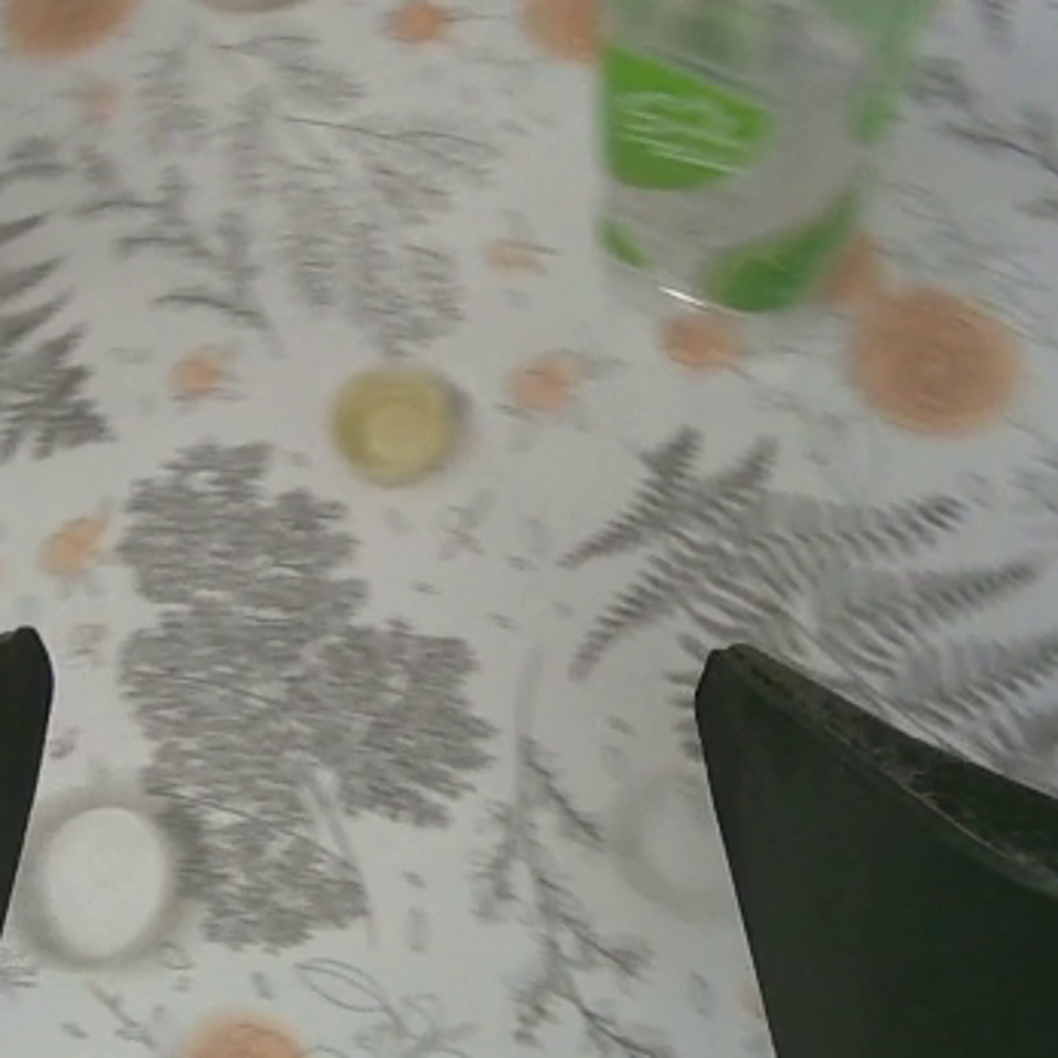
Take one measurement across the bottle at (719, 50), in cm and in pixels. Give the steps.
Real size ≈ 5.8 cm
Opposite edges: (602, 50), (910, 50)
Apparent size = 910 − 602 = 308 px
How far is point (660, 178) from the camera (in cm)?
25.7
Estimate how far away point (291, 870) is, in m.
0.281
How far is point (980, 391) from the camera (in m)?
0.295
